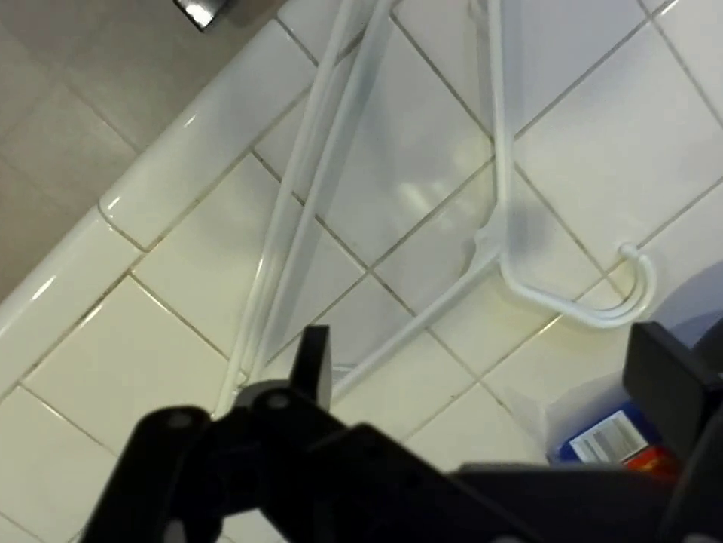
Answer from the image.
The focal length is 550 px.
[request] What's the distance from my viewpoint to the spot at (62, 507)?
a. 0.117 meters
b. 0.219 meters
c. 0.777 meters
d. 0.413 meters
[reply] d
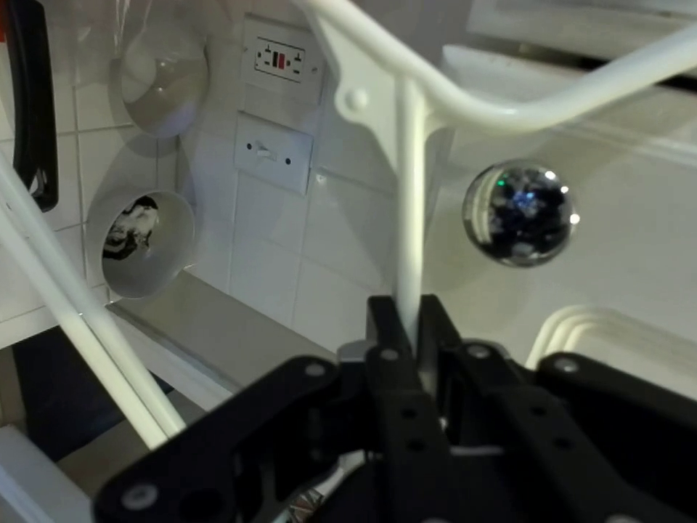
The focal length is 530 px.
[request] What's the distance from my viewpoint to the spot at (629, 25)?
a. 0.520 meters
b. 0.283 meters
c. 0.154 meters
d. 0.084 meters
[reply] c
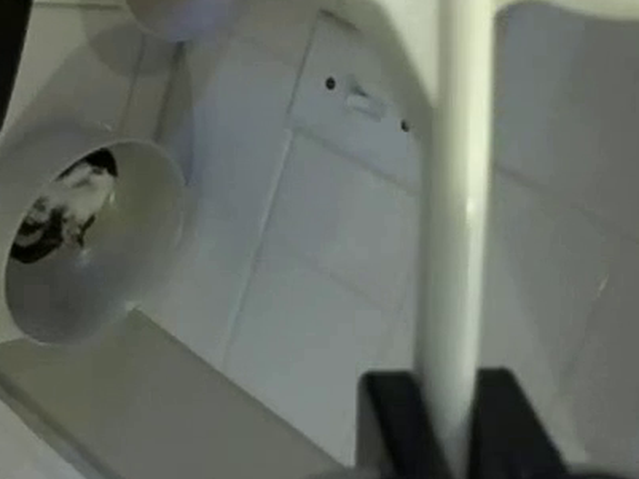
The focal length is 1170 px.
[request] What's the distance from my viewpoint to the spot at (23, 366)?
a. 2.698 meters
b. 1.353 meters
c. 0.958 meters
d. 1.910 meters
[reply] c
